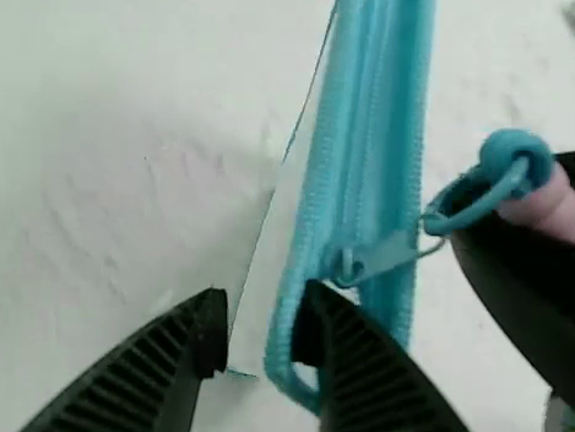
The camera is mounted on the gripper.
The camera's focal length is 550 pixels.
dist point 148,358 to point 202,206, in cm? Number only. 20.1
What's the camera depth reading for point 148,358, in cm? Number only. 10.6
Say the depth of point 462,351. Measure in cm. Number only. 29.6
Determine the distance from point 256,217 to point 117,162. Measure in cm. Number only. 8.4
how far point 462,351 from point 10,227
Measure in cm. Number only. 25.3
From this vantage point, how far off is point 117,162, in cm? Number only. 30.5
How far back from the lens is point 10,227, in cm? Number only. 29.8
